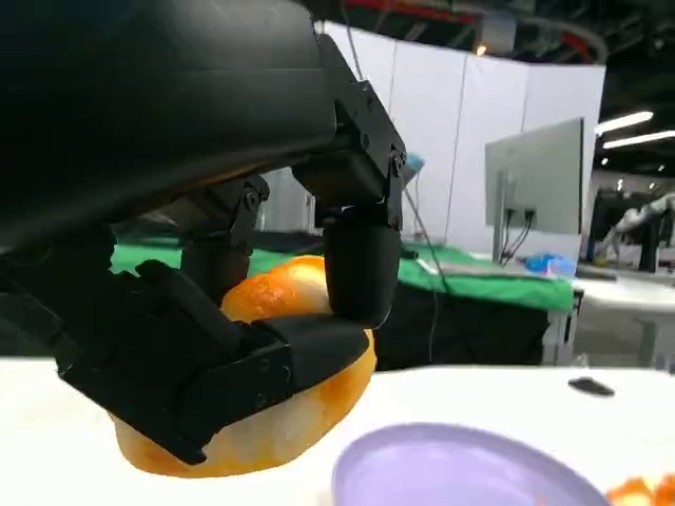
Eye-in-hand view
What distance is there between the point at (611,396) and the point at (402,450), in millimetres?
374 mm
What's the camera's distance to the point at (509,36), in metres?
3.317 m
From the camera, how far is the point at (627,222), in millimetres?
2088 mm
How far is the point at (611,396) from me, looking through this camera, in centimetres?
56.6 cm
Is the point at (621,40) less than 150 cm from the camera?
no
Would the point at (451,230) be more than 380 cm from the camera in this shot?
no
